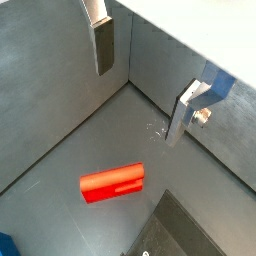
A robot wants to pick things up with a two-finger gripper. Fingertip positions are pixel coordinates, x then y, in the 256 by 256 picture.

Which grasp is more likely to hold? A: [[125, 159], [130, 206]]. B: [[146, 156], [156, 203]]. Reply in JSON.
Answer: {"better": "A", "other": "slips"}

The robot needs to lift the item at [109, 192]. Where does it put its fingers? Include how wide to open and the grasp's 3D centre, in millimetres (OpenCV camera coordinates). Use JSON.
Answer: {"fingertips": [[103, 164], [120, 210]], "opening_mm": 69, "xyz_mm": [-23, 72, 267]}

